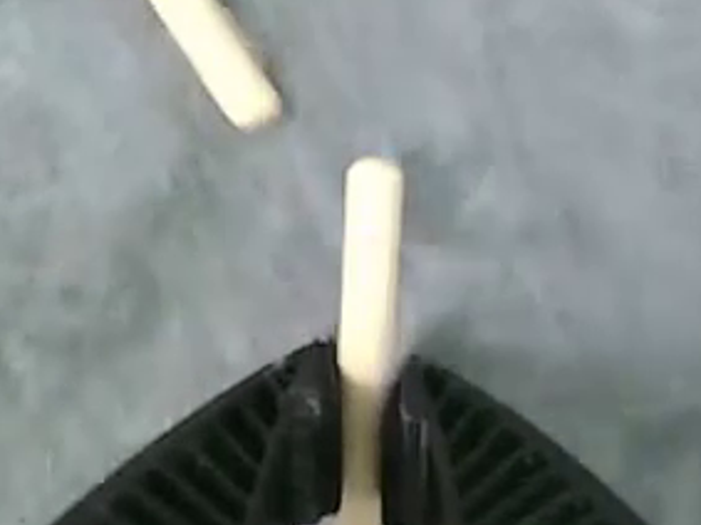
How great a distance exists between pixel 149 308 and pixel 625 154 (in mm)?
64

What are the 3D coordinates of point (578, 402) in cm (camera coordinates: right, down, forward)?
(3.0, 1.8, 14.6)

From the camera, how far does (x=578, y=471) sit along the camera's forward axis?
107mm

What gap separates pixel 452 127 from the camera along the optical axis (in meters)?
0.14

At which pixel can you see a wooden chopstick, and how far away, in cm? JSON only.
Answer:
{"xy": [367, 258], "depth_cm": 13.5}

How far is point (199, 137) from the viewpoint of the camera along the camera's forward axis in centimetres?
14.3

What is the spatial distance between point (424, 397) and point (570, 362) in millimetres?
32

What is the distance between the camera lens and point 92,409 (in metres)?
0.15

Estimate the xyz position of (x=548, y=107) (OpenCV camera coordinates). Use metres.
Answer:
(0.024, -0.019, 0.136)

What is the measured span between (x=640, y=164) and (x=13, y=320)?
0.08 meters

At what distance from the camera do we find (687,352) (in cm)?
14.5

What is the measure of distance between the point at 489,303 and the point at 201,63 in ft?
0.15

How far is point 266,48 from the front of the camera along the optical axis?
141 mm

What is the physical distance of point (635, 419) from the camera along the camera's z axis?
0.15m

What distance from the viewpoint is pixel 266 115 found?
0.14 metres
